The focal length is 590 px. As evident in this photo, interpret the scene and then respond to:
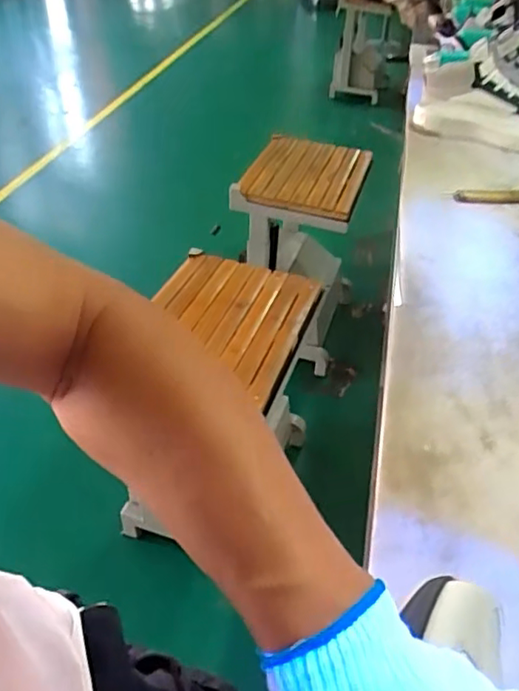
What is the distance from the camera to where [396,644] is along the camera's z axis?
252 millimetres

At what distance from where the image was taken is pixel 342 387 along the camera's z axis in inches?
65.38

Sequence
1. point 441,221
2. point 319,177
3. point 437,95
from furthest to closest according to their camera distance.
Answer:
1. point 319,177
2. point 437,95
3. point 441,221

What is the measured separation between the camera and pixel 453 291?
2.271 feet

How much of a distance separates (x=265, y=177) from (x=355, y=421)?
69.7cm

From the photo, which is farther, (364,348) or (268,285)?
(364,348)

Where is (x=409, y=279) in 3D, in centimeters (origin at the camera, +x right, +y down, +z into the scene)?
(18.2, -8.0, 70.3)

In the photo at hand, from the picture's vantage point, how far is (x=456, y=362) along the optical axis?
602mm

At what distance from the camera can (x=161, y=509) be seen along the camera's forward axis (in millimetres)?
321

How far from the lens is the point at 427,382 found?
22.73 inches

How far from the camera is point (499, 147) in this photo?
1029mm

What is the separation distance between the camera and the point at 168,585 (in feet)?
4.388

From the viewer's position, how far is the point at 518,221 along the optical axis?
2.734 feet

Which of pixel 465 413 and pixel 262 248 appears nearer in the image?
pixel 465 413

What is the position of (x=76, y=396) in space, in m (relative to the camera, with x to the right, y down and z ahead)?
(-0.104, 0.029, 0.342)

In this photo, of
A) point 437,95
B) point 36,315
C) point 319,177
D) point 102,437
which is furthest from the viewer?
point 319,177

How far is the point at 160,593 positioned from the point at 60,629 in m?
0.956

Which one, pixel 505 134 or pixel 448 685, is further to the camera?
pixel 505 134

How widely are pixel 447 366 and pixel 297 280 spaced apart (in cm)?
62.3

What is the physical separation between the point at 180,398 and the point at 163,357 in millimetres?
27

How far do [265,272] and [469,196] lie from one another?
0.427 m

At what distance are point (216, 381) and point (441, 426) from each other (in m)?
0.285

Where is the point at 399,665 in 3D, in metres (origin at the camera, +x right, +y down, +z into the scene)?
(0.058, 0.131, 0.244)
